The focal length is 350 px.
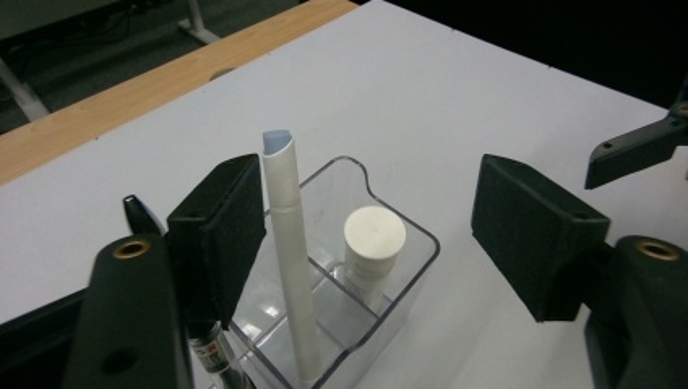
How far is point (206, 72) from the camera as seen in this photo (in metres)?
0.42

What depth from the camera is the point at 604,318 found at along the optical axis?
68 millimetres

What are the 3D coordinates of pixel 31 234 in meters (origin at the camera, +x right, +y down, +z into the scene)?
(-0.228, 0.029, 0.255)

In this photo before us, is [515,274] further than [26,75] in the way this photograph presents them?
No

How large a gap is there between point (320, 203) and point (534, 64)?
0.36 meters

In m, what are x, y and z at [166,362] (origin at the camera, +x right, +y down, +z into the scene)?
(-0.023, 0.022, 0.046)

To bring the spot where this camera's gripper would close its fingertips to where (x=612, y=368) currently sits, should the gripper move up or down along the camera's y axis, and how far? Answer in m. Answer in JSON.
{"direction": "down", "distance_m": 0.030}

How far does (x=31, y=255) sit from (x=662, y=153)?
38.0 cm

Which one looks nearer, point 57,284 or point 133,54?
point 57,284

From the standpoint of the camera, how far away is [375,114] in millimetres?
343

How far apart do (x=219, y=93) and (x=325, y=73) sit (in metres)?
0.11

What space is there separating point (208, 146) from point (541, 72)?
1.184 ft

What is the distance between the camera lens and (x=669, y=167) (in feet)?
0.98

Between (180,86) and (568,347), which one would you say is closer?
(568,347)

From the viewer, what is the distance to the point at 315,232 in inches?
7.45

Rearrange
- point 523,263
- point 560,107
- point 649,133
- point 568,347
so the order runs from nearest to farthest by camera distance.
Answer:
point 523,263
point 649,133
point 568,347
point 560,107

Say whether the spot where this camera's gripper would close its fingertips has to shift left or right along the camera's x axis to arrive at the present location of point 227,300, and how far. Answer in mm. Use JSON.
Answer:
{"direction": "left", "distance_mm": 36}

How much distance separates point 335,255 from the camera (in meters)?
0.22

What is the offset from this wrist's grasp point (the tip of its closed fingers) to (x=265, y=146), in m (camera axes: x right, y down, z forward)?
(-0.039, -0.020, 0.019)

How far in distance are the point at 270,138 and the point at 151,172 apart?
0.21m

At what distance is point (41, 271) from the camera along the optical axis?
237 millimetres

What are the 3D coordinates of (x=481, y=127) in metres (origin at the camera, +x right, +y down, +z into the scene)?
(0.129, -0.064, 0.332)

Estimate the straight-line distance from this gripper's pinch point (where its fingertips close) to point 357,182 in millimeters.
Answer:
57

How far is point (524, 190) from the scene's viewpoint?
84 millimetres

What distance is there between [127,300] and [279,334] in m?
0.17

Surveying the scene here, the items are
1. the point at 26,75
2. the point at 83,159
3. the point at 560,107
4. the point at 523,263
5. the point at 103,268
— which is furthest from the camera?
the point at 26,75

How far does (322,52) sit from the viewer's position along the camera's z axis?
41.4 centimetres
